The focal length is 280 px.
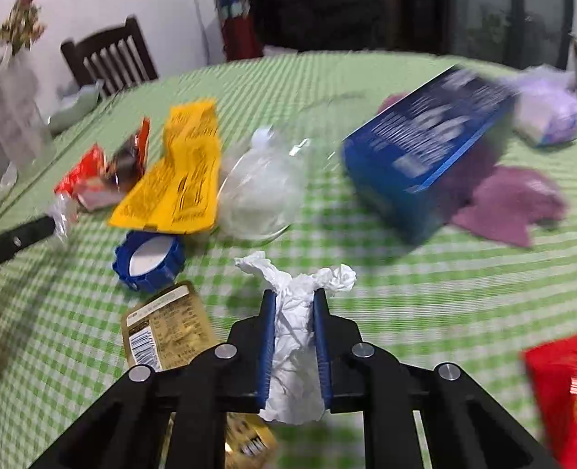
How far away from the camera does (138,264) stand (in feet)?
0.568

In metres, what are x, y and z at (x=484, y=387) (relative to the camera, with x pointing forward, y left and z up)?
(0.103, -0.099, -0.080)

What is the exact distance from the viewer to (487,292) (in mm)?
137

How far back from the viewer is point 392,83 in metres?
0.355

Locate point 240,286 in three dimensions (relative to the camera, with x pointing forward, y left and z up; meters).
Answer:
(0.167, 0.029, -0.032)

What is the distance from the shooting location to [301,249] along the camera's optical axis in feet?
0.592

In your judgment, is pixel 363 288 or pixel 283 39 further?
pixel 283 39

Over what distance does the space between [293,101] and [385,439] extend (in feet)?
1.196

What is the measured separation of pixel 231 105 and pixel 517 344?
404 mm

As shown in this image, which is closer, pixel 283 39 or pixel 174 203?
pixel 174 203

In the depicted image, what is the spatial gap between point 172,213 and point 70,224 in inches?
4.21

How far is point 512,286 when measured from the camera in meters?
0.135

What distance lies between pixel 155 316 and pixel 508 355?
0.682ft

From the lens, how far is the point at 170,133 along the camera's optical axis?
26.1 centimetres

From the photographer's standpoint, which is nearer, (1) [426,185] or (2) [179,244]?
(1) [426,185]

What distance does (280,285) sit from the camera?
0.422 feet

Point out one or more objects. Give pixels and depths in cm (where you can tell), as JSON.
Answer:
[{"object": "crumpled white tissue", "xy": [294, 333], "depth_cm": 11.4}, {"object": "gold packet", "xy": [169, 326], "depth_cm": 14.9}, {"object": "purple cloth", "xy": [512, 201], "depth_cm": 16.1}, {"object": "table", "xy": [456, 311], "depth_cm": 13.5}, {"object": "blue box", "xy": [425, 146], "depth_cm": 13.4}, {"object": "red wrapper", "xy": [576, 398]}]

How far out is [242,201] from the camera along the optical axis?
0.597 ft
